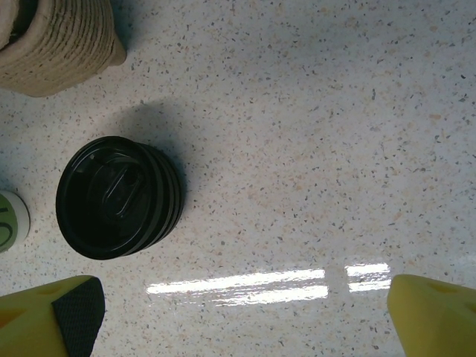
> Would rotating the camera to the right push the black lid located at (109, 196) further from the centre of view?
yes
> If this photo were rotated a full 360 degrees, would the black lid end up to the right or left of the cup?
right
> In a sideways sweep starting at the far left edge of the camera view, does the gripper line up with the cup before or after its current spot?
before
